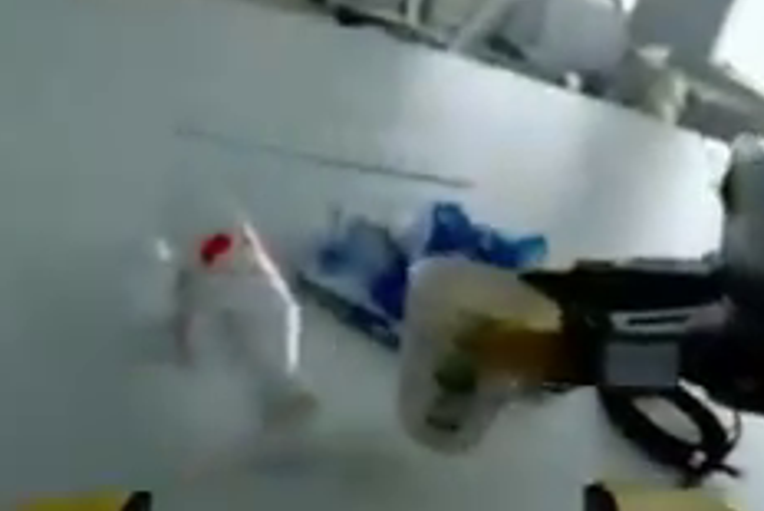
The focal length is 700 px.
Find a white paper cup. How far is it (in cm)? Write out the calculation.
Position in the image: (452, 397)
Edge pixels: (404, 329), (526, 387)
Size in the image = √((526 − 404)² + (387 − 329)²) = 135 px
Actual size ≈ 6.3 cm
Distance from the camera = focal length × actual size ÷ size in the image = 700 × 6.3 ÷ 135 = 32.7 cm
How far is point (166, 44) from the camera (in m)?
0.831
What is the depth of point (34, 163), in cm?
48.3
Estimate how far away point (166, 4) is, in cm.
100.3
